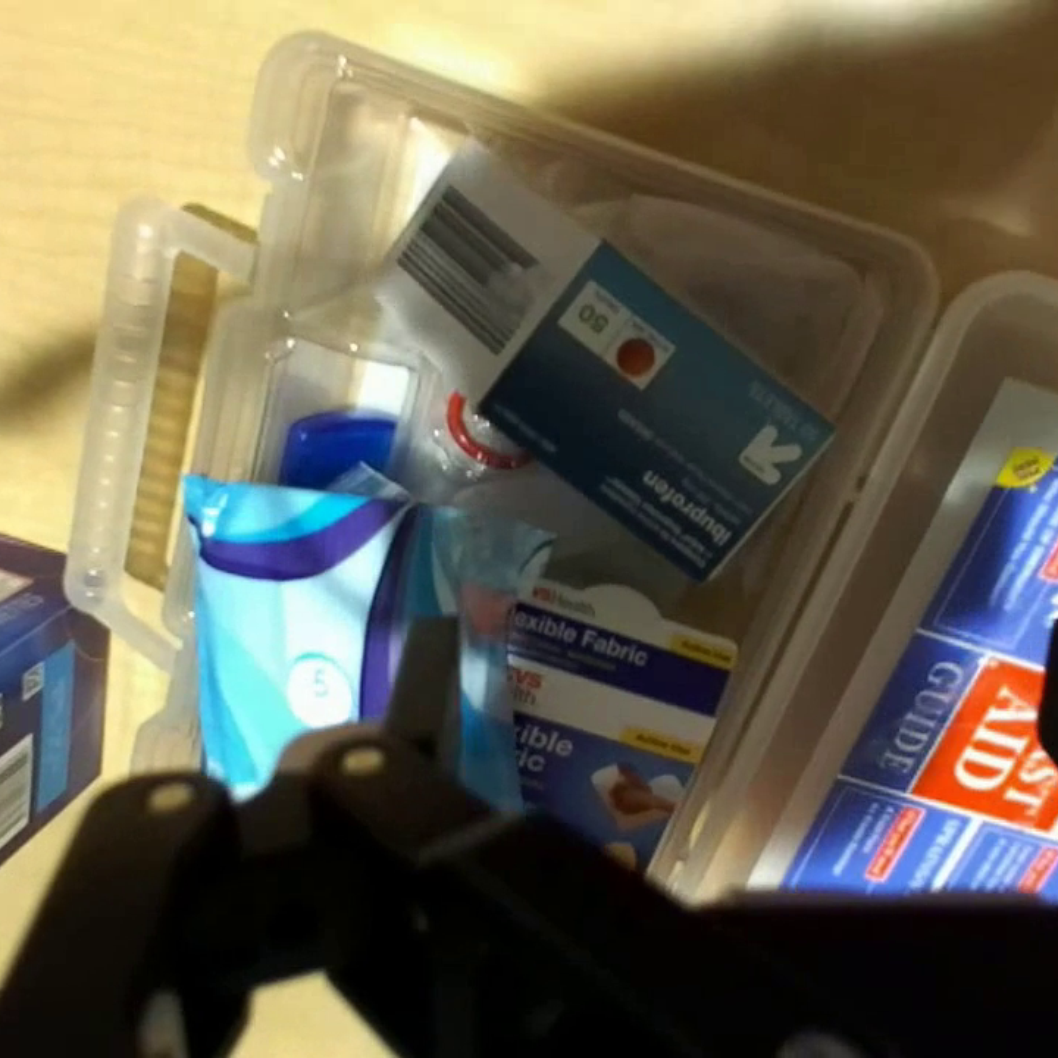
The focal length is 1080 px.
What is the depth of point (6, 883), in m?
0.467
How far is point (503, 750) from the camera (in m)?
0.299
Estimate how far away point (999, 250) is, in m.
0.295
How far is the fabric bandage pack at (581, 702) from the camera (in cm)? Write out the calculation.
Actual size ≈ 5.9 cm
Endpoints: (511, 666), (698, 762)
Size in the image = √((698 − 511)² + (762 − 666)²) = 210 px
Distance = focal length × actual size ÷ size in the image = 1080 × 5.9 ÷ 210 = 30.3 cm
